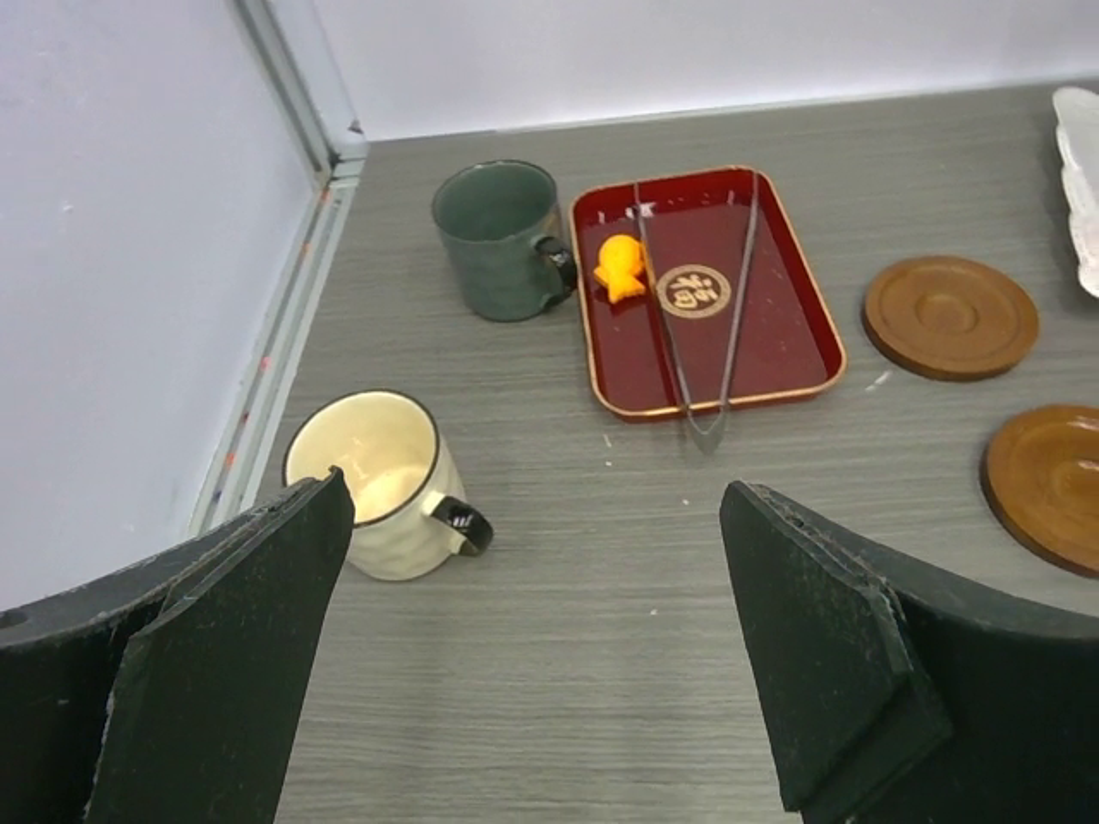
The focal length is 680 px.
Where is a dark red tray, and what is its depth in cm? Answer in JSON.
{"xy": [792, 356], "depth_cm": 46.4}
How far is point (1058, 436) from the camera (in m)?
0.397
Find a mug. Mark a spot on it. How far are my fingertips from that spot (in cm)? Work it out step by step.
Where the fingertips would meet: pixel (536, 498), depth ~ 14.9 cm
Mug: pixel (414, 515), depth ~ 35.3 cm
Ahead = object depth - fingertip depth = 35.3 - 14.9 = 20.4 cm
Right of the fingertips ~ -6.8 cm
Down from the fingertips ~ 3.4 cm
Distance = sqrt(ahead**2 + right**2 + down**2) = sqrt(20.4**2 + (-6.8)**2 + 3.4**2) = 21.8 cm
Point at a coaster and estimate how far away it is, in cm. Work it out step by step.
Pixel: (948, 318)
Opposite edges: (862, 318), (1038, 318)
Span in pixels = 1038 - 862 = 176 px
Real span ~ 11.1 cm
Depth = focal length * real span / span in pixels = 680 * 11.1 / 176 = 42.9 cm
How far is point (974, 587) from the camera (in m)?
0.086
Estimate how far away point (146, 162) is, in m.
0.476
